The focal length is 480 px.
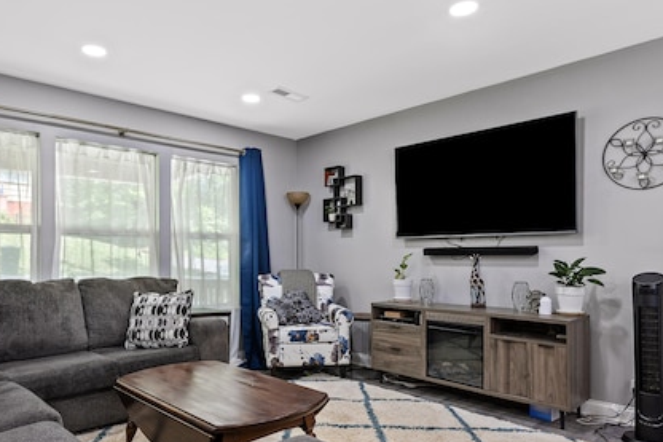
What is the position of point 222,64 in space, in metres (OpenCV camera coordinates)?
(-0.76, -1.05, 3.31)

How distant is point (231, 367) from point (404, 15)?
2.22 m

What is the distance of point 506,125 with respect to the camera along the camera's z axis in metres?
3.92

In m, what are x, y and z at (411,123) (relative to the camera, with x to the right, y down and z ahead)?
(0.70, -0.85, 4.52)

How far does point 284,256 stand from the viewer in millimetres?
5228

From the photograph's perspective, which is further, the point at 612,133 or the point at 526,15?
the point at 612,133

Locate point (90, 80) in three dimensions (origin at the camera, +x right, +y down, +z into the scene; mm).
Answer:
(-1793, -1027, 3482)

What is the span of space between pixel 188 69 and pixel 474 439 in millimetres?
3015

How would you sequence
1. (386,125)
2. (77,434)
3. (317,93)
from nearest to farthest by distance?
(77,434), (317,93), (386,125)

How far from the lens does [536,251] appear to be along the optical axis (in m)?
3.66

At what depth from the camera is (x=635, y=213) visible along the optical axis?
3.29 meters

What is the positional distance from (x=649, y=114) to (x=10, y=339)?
13.9ft

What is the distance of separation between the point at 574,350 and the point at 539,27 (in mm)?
1940

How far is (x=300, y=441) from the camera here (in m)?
1.43

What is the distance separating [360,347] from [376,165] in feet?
5.89

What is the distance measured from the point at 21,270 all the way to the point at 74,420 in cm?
137

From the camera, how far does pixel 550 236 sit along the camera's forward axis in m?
3.66

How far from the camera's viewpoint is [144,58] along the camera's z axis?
3.15 metres

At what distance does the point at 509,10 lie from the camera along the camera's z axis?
2.78 m

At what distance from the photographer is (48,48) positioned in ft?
9.66

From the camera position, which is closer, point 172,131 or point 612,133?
point 612,133

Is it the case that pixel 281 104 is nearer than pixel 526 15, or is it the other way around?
pixel 526 15

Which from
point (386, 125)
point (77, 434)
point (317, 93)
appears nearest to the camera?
point (77, 434)
